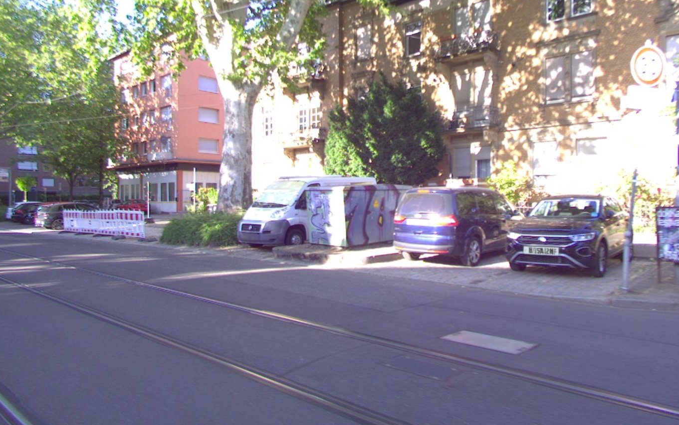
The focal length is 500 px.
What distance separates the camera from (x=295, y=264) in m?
12.5

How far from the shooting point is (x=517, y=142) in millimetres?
22408

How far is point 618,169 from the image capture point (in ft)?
63.9

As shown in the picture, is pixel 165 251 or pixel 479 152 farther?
pixel 479 152

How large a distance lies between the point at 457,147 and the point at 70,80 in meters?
28.5

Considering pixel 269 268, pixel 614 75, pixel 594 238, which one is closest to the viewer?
pixel 594 238

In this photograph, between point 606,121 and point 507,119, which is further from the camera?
point 507,119

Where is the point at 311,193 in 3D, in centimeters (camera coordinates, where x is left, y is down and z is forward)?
(71, -50, 1299)

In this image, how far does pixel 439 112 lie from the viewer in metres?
25.3

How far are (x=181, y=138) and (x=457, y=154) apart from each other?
28386mm

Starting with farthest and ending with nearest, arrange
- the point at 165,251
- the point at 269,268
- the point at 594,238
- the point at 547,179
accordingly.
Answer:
the point at 547,179 > the point at 165,251 > the point at 269,268 > the point at 594,238

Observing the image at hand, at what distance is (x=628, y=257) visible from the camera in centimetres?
1094

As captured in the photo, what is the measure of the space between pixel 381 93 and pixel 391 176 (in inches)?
192

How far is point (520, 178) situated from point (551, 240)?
1402 centimetres

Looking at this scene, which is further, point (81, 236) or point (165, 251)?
point (81, 236)

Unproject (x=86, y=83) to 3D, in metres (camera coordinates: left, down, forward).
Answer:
(18.38, -9.13, 36.79)

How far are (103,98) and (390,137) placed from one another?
102ft

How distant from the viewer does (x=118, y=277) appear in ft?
34.2

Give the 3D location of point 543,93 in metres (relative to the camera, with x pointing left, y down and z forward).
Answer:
(-9.10, -5.13, 21.55)

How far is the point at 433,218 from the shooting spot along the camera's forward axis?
413 inches

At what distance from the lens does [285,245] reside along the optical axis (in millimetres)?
14594

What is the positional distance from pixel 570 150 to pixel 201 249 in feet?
50.8

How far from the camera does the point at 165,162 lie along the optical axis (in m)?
45.9
